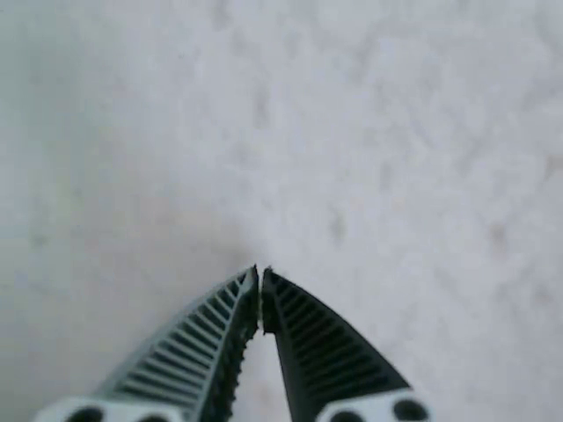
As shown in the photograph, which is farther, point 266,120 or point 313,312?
point 266,120

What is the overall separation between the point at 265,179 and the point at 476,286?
0.08 m

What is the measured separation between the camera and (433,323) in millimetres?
130

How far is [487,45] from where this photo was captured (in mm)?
129

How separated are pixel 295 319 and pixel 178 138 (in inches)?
3.01

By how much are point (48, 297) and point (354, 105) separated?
0.13m

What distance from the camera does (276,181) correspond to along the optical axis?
0.448ft

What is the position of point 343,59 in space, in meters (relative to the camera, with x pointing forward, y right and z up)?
(0.134, 0.021, 0.051)

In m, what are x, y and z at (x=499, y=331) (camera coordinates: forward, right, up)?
(0.128, 0.070, -0.038)

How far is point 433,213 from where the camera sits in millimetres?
131

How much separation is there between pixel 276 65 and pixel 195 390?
0.340 feet

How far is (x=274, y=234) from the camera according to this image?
0.14 m

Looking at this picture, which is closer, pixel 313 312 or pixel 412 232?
pixel 313 312

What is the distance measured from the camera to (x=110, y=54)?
144mm

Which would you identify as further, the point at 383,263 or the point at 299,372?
the point at 383,263

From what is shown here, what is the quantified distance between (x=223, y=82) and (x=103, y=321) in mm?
96

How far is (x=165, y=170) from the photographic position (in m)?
0.14

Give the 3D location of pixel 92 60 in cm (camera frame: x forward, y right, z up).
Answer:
(14.4, -6.8, 5.5)

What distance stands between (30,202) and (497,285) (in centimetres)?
16.6

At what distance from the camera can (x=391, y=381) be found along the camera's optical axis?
0.278ft

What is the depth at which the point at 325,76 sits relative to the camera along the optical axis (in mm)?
135
